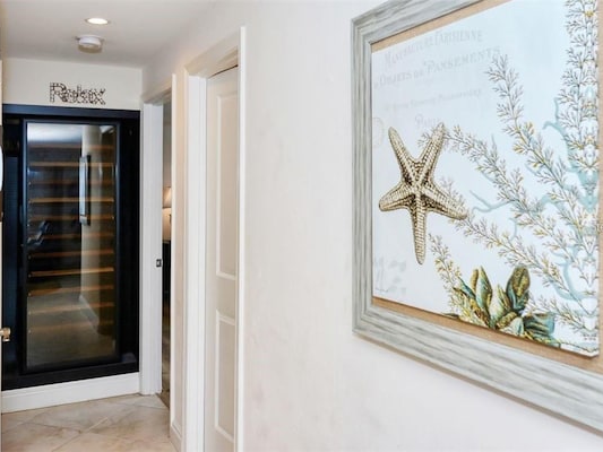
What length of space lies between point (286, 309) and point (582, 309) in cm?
118

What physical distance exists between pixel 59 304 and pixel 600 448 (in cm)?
397

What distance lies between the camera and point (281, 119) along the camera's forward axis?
2026 millimetres

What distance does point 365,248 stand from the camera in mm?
1506

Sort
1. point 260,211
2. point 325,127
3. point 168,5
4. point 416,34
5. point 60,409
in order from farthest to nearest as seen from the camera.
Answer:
1. point 60,409
2. point 168,5
3. point 260,211
4. point 325,127
5. point 416,34

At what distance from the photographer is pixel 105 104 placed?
4.15m

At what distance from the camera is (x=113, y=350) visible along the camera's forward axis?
432 cm

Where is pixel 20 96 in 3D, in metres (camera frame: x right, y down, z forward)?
(-1.93, -0.89, 3.91)

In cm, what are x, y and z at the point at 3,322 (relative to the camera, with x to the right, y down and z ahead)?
(-212, 69, 403)

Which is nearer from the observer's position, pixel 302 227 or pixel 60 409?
pixel 302 227

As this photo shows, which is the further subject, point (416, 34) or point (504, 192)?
point (416, 34)

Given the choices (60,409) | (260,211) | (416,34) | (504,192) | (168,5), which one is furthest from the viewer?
(60,409)

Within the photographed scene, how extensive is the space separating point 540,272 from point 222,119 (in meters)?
2.08

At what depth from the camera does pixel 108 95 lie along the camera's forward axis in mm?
4164

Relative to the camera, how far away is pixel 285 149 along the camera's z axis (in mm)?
1995

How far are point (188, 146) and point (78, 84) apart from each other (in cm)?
152

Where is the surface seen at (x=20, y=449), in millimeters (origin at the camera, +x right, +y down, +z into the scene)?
(-1643, 1308, 3325)

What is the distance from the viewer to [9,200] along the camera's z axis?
13.1 ft

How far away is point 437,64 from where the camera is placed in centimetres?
127

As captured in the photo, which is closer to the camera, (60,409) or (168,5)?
(168,5)

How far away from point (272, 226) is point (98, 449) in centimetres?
209

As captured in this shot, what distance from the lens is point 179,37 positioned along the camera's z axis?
3.28 m

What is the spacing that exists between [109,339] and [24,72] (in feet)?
6.63
